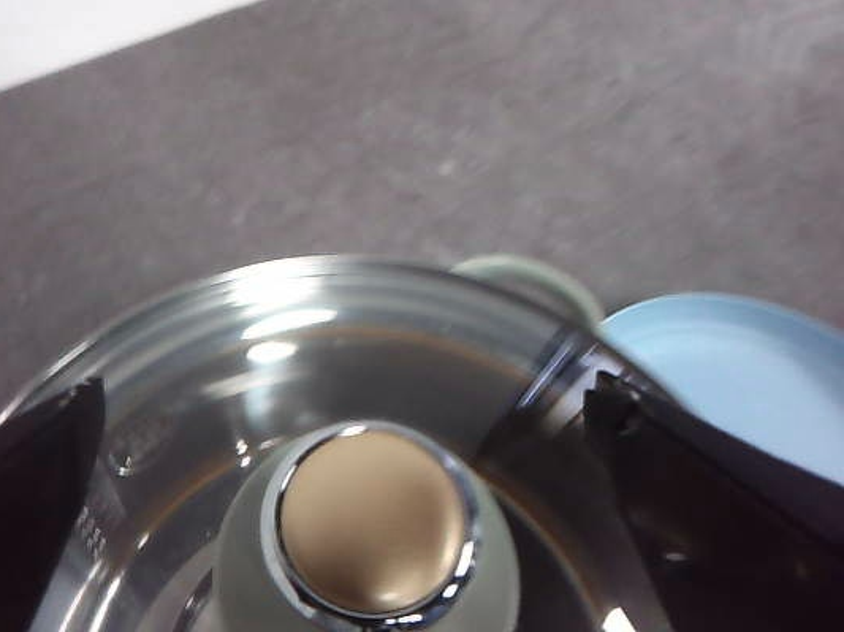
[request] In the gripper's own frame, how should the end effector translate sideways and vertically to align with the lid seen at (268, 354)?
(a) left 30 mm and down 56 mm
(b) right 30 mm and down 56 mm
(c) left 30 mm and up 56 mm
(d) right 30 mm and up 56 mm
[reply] (a)
